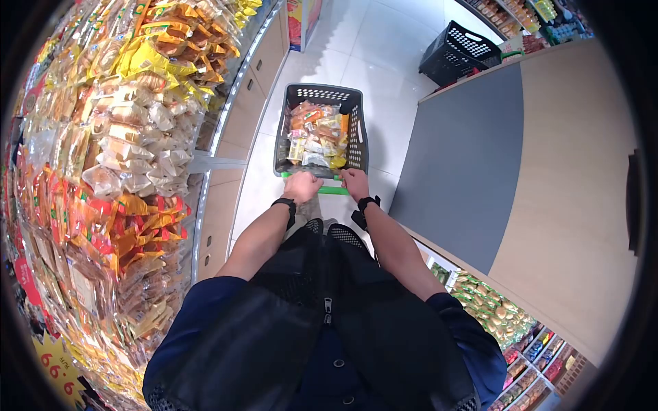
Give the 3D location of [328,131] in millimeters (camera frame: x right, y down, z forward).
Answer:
(36, -369, 1045)

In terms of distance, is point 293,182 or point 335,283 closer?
point 335,283

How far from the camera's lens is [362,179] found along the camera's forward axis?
0.614 m

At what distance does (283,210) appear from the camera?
0.477m

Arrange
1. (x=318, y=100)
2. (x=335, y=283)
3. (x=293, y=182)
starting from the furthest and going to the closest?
(x=318, y=100) > (x=293, y=182) > (x=335, y=283)

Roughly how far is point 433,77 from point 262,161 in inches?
58.97

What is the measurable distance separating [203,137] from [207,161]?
0.112 meters

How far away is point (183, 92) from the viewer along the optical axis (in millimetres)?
399

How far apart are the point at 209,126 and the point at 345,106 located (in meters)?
0.727

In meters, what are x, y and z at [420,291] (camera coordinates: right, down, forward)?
(0.147, 0.131, 0.271)

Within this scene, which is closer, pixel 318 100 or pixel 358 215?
pixel 358 215

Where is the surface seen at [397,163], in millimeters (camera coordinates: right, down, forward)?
(543, -285, 1439)

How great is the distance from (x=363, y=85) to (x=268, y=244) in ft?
4.605

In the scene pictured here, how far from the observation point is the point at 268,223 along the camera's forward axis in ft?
1.307

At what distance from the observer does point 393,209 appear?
1.468m

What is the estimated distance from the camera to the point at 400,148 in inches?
56.24

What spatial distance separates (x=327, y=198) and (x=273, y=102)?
763 mm

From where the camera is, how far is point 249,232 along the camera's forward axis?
35.6 centimetres

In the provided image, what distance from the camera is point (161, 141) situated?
1.283 ft

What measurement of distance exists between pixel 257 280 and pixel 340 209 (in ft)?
4.145

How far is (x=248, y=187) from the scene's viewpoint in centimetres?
137.1

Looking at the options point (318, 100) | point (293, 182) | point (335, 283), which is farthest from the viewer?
point (318, 100)
